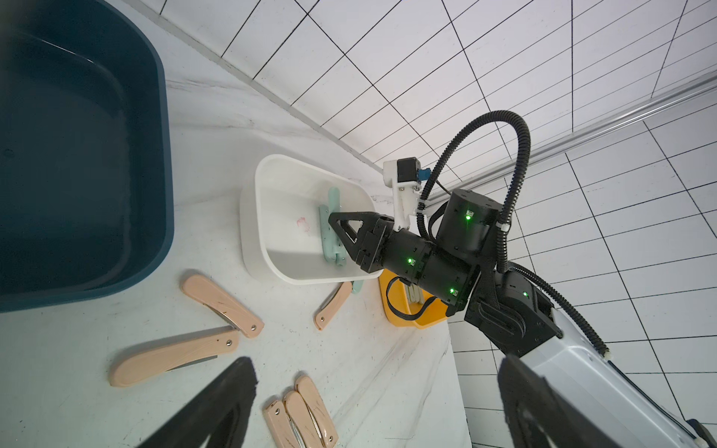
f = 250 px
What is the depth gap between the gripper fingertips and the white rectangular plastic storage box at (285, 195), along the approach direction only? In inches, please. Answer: 12.3 in.
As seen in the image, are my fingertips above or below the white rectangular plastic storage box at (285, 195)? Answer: Below.
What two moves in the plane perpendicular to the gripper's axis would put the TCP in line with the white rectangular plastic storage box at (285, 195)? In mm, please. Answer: Left: 135 mm, then down: 52 mm.
